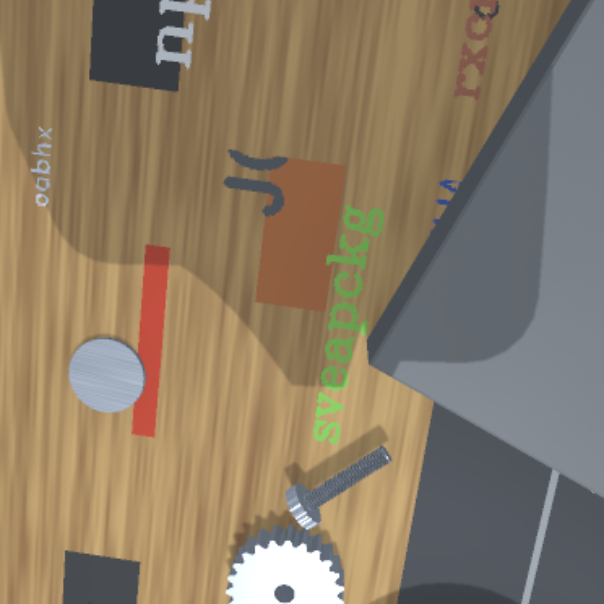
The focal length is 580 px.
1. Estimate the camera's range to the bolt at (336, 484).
Along the camera's viewing axis, the bolt at (336, 484) is 0.18 m out.
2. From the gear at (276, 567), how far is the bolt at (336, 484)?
A straight line from the gear at (276, 567) to the bolt at (336, 484) would be 0.04 m long.
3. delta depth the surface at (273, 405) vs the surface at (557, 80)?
The depth of the surface at (273, 405) exceeds that of the surface at (557, 80) by 0.05 m.
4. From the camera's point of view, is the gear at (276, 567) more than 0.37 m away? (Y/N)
N
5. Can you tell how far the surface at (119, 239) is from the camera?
The surface at (119, 239) is at a depth of 0.18 m.
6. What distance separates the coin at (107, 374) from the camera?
From the look of it, the coin at (107, 374) is 0.19 m from the camera.
